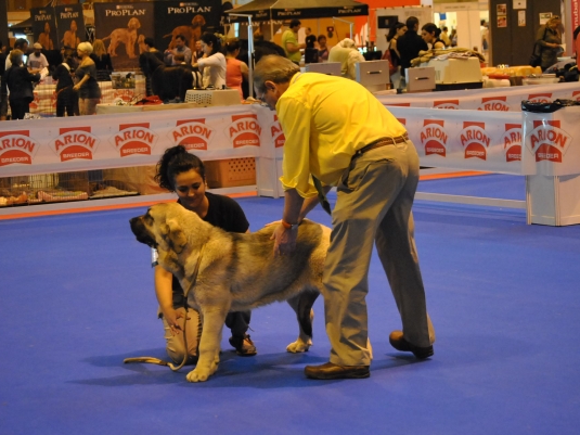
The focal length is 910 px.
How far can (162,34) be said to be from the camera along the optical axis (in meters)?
24.3

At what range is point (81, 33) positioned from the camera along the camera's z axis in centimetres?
2629

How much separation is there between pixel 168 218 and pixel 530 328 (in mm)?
2369

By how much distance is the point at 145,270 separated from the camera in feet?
25.7

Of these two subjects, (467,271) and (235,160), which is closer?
(467,271)

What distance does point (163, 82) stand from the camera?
14.4 m

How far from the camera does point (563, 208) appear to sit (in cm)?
887

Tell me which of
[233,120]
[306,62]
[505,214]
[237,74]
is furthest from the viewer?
[306,62]

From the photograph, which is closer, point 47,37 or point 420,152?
point 420,152

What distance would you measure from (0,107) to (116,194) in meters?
8.70

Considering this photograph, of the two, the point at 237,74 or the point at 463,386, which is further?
the point at 237,74

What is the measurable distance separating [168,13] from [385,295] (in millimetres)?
18800

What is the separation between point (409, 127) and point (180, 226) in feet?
20.7

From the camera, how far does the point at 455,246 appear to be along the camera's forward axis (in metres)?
8.30

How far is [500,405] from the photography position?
426 cm

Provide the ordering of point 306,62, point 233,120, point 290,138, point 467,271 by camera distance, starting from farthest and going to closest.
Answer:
point 306,62, point 233,120, point 467,271, point 290,138

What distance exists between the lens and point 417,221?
9702 mm

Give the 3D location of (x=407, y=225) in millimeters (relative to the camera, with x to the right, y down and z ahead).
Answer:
(615, 40, 4793)

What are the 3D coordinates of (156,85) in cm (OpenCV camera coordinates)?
(-212, -210, 1455)

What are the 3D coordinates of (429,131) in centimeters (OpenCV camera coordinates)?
(159, -97, 1036)

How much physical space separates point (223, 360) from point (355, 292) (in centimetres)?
109

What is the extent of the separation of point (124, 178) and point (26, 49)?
1311 cm

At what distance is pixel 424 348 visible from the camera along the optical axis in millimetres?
4987
